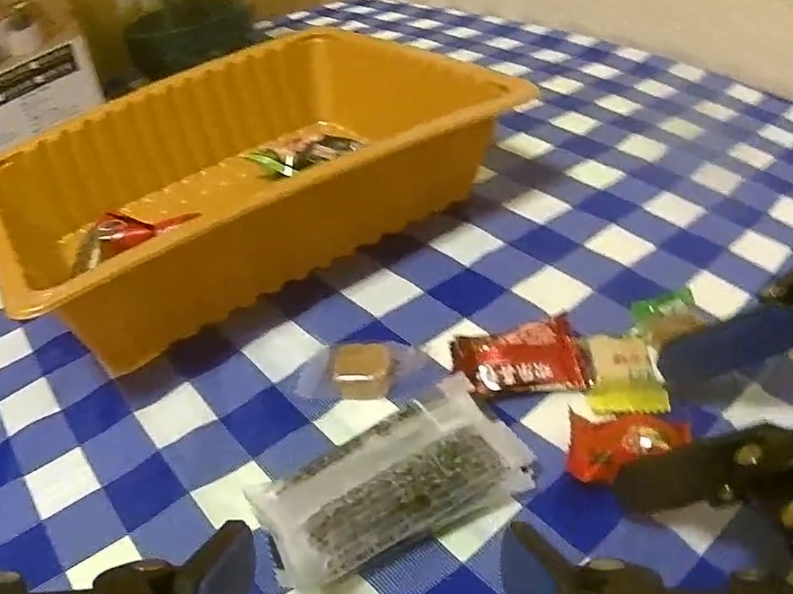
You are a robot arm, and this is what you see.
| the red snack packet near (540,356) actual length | 4.7 cm |
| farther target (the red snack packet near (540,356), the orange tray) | The orange tray |
